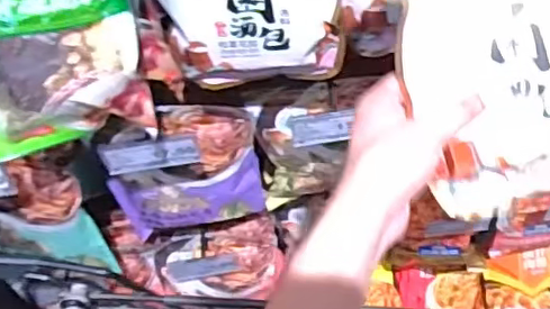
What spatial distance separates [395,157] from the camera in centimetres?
43.6

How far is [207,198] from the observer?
0.92 metres

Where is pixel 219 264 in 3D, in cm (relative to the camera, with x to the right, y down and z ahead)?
(-8.0, 16.5, 103.0)

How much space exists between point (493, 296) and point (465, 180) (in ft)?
3.08

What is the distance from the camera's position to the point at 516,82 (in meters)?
0.45

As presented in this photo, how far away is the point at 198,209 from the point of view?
0.93 m

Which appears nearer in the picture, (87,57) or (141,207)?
(87,57)

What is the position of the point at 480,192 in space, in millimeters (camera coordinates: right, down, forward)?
(152, 29, 477)

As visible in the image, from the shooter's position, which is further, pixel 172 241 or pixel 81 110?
pixel 172 241

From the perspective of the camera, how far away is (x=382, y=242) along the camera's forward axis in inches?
17.14

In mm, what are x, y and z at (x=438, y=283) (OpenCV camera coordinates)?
(332, 262, 1330)

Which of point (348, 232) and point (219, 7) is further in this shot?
point (219, 7)

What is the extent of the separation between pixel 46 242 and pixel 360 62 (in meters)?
0.47

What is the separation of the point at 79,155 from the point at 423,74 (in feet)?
1.80

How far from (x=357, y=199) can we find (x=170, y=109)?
15.54 inches

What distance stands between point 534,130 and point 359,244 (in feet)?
0.51

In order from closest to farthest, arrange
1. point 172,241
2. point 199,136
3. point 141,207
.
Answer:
1. point 199,136
2. point 141,207
3. point 172,241

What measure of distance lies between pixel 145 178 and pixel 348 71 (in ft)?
1.06

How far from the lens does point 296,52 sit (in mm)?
614

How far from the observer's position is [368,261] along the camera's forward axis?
42.6 cm

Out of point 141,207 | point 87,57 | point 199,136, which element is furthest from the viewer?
point 141,207

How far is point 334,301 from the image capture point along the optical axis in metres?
0.41

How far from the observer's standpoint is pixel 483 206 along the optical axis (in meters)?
0.48
